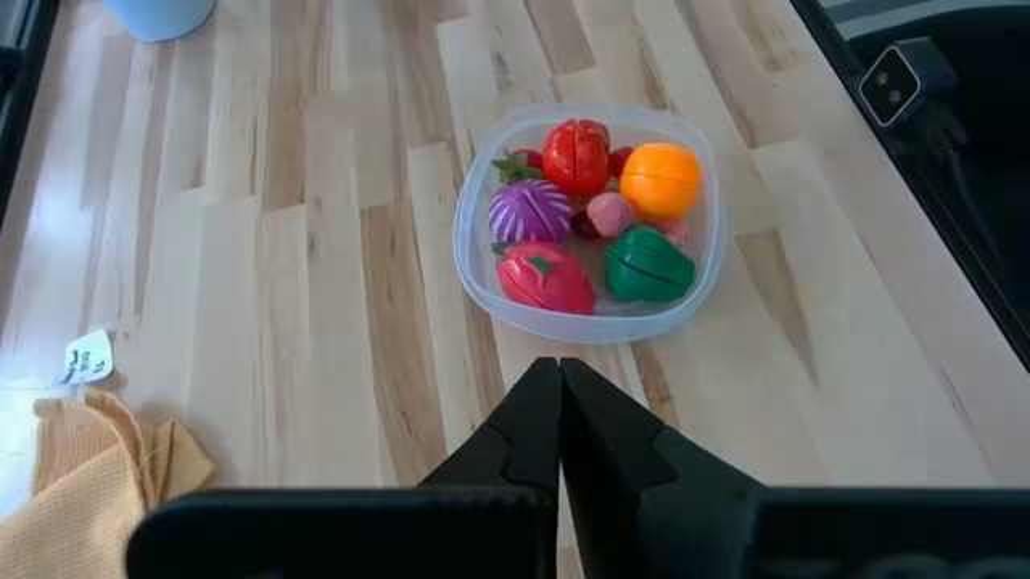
What's the camera depth reading for the red tomato at (575,155)? Tell me briefly. -> Around 356 millimetres.
will need to grip the red tomato at (575,155), how wide is it
Tell me briefly. -> Probably around 47 millimetres.
